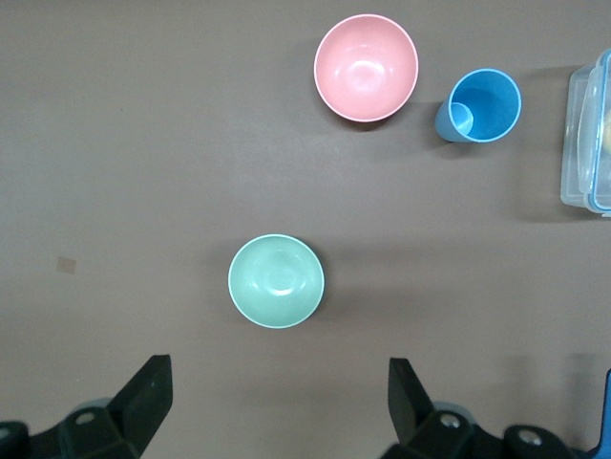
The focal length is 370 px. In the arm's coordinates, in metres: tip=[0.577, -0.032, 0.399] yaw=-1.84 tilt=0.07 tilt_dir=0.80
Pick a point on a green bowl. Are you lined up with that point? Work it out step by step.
Green bowl: at (277, 277)
Going straight down, the gripper lands at: (314, 248)
Offset right in the image ≈ -0.057 m
Offset up in the image ≈ -0.046 m
Image right, in the arm's axes = (cos(yaw), sin(yaw)) = (cos(-1.84), sin(-1.84)) = (-0.266, -0.964)
Image up, in the arm's axes = (-sin(yaw), cos(yaw)) = (0.964, -0.266)
Move = offset right · image right + offset up · image up = -0.057 · (-0.266, -0.964) + (-0.046) · (0.964, -0.266) = (-0.029, 0.067) m
Goal = tip + move = (0.577, -0.032) + (-0.029, 0.067) = (0.548, 0.035) m
Length of the move = √((-0.029)² + 0.067²) = 0.073 m
Lined up (within 0.02 m)? 0.073 ≥ 0.02, so no
